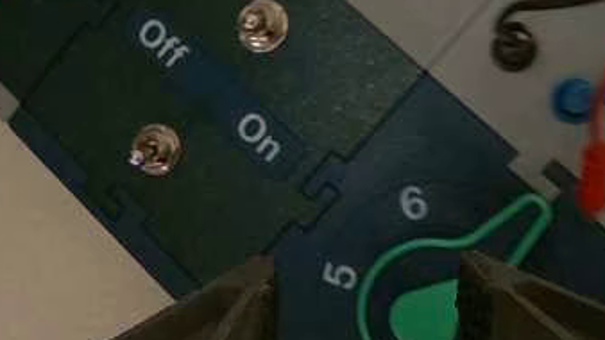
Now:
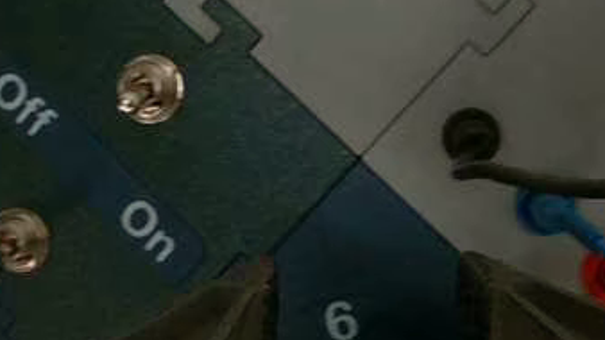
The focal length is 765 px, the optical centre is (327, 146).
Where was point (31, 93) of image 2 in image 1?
[169, 34]
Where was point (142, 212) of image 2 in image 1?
[254, 122]
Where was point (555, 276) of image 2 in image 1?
[585, 158]
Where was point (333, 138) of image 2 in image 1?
[405, 58]
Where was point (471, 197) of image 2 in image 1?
[516, 98]
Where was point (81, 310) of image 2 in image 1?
[205, 203]
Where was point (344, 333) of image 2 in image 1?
[416, 213]
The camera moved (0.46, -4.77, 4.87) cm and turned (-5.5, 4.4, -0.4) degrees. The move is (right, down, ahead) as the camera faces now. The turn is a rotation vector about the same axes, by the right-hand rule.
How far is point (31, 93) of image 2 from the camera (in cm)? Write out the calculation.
In image 1: (169, 34)
Lens distortion: small
Corrected for the turn = (169, 34) rotated by (5.5, -4.4, 0.4) degrees = (104, -47)
Shift in y = -47 - 93 = -140 px
Pixels from centre = -47 - 146 = -193 px
Depth = (focal length × move down - pixels from centre × move ahead) / shift = (765 × (-4.77) - (-193) × 4.87) / (-140) = (-3649.05 - (-939.91)) / (-140) = -2709.14 / (-140) = 19.4 cm
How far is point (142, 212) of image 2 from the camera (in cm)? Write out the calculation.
In image 1: (254, 122)
Lens distortion: small
Corrected for the turn = (254, 122) rotated by (5.5, -4.4, 0.4) degrees = (194, 47)
Shift in y = 47 - 212 = -165 px
Pixels from centre = 47 - 146 = -99 px
Depth = (focal length × move down - pixels from centre × move ahead) / shift = (765 × (-4.77) - (-99) × 4.87) / (-165) = (-3649.05 - (-482.13)) / (-165) = -3166.92 / (-165) = 19.2 cm
